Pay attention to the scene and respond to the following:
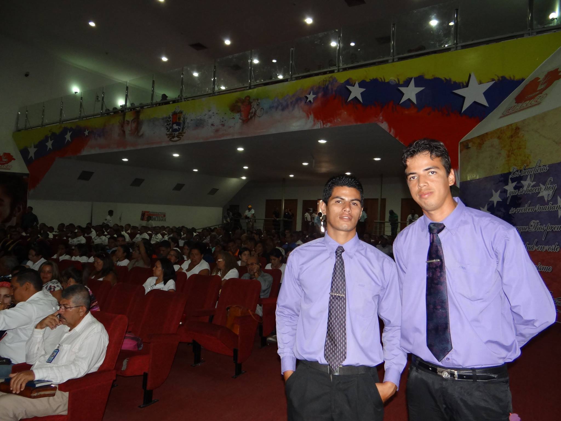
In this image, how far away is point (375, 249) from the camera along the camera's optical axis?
1.60 meters

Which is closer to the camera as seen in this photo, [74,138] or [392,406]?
[392,406]

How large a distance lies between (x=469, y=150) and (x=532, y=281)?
3887 mm

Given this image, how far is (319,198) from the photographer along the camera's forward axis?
57.4ft

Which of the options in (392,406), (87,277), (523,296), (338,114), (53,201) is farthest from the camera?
(53,201)

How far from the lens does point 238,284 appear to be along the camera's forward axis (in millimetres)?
4297

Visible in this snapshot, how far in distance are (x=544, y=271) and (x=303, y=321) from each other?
8.37 ft

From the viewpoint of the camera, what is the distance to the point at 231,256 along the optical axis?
18.2 feet

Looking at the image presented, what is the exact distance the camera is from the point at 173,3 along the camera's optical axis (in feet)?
34.2

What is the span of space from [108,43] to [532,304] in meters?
15.5

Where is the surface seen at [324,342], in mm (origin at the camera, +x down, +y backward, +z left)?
(514, -1441, -173)

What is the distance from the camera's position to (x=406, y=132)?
645 centimetres

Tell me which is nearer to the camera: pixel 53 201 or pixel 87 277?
pixel 87 277

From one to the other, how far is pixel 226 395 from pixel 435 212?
8.81ft

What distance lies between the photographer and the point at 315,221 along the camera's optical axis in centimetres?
1509

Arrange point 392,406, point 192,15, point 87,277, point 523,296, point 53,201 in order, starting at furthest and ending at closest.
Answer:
1. point 53,201
2. point 192,15
3. point 87,277
4. point 392,406
5. point 523,296

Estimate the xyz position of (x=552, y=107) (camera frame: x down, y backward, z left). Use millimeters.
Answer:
(-856, -3055, -2248)

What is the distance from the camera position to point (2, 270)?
5.34 meters

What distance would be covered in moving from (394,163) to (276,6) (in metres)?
5.90

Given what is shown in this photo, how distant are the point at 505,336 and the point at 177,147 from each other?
10146 mm

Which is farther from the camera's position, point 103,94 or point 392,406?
point 103,94

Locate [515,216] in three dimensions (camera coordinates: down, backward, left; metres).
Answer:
(0.06, -3.46, -2.20)

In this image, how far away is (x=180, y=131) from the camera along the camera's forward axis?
9891 mm
